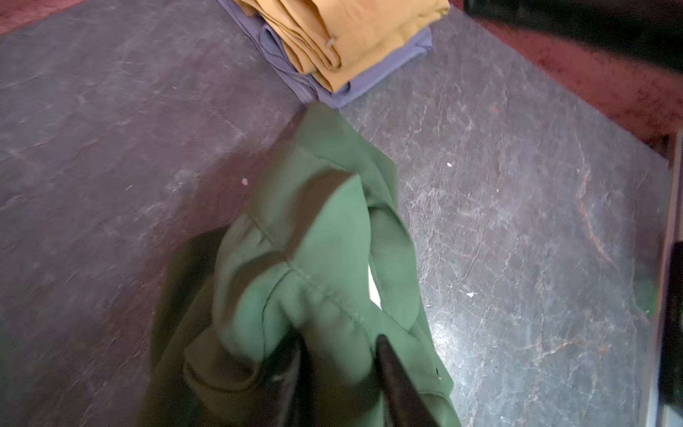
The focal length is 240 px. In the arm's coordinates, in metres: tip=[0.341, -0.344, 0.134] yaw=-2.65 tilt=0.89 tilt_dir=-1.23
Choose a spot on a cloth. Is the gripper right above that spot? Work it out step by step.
Cloth: pixel (302, 83)
Going straight down, the gripper lands at: (339, 347)
Offset right in the image ≈ -0.025 m
Offset up in the image ≈ 0.253 m
Image right, in the arm's axes = (cos(yaw), sin(yaw)) = (cos(-2.65), sin(-2.65)) = (-0.882, -0.472)
Image up, in the arm's axes = (-sin(yaw), cos(yaw)) = (0.472, -0.882)
Move = offset right * image right + offset up * image up = -0.025 * (-0.882, -0.472) + 0.253 * (0.472, -0.882) = (0.141, -0.211) m
Target = tip + move = (0.341, -0.344) + (0.141, -0.211) = (0.482, -0.555) m
Distance to move = sqrt(0.141^2 + (-0.211)^2) = 0.254 m
Lined up (within 0.02 m)? 0.254 >= 0.02, so no
